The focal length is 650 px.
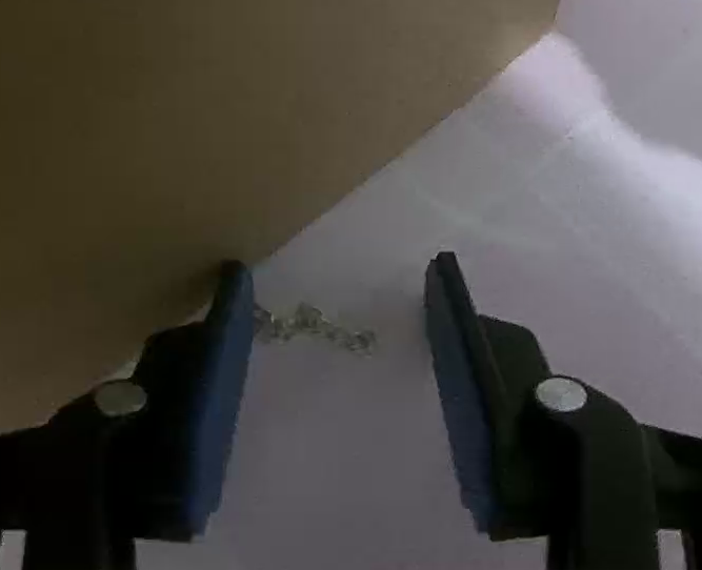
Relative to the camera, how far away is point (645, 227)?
0.448 ft

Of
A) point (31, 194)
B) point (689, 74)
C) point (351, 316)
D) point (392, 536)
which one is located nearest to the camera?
point (31, 194)

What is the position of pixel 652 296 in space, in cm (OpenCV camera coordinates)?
(6.4, 0.5, 12.9)

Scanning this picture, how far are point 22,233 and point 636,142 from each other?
0.14m

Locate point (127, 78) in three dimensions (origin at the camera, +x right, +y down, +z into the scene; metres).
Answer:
(-0.029, -0.026, 0.077)

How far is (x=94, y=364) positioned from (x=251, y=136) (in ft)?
0.19

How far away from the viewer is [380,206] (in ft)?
0.47

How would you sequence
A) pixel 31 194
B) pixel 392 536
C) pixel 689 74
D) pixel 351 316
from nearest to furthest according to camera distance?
pixel 31 194 < pixel 392 536 < pixel 351 316 < pixel 689 74

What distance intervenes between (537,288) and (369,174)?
46 mm

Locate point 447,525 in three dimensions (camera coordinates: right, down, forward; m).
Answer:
(0.017, 0.045, 0.112)

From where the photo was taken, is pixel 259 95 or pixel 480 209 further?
pixel 480 209

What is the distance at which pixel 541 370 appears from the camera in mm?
92

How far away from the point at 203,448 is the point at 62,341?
0.04 metres

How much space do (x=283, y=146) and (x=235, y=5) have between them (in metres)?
0.04

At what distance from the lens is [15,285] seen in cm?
9.0

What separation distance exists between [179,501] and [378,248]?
3.09 inches

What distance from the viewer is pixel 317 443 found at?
121 mm

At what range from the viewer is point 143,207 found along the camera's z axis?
0.325 ft

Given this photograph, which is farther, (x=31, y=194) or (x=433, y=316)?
(x=433, y=316)

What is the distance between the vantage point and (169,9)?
0.07 metres

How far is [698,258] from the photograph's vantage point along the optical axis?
0.435 ft

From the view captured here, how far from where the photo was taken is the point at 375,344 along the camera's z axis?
0.13 metres

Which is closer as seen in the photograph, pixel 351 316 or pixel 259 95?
pixel 259 95
